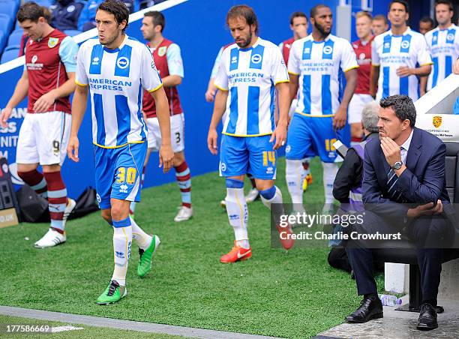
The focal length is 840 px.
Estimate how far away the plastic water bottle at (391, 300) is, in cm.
572.3
